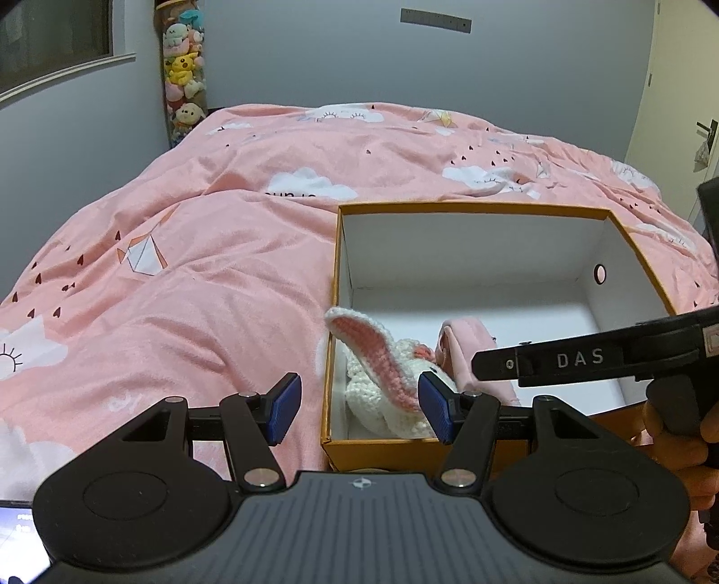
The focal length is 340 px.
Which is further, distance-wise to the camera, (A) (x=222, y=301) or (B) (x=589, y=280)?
(B) (x=589, y=280)

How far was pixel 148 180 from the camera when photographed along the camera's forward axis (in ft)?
1.421

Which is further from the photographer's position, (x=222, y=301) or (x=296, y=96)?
(x=296, y=96)

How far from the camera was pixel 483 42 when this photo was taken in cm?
149.5

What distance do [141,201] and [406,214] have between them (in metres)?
0.386

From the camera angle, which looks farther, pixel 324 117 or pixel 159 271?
pixel 324 117

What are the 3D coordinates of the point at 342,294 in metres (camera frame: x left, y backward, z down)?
(0.015, -0.277, -0.005)

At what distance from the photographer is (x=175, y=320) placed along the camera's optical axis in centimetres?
20.7

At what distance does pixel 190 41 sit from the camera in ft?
4.268

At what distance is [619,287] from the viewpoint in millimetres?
283

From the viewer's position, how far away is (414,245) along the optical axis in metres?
0.336

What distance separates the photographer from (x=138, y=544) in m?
0.034

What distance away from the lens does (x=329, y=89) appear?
1.730 m

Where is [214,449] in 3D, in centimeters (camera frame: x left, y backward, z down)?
(8.2, -16.0, 8.3)

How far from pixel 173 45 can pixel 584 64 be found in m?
2.611

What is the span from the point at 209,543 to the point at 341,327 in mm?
168

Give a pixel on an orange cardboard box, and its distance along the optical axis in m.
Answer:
(472, 208), 0.299 m

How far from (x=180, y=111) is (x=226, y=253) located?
6.271 ft
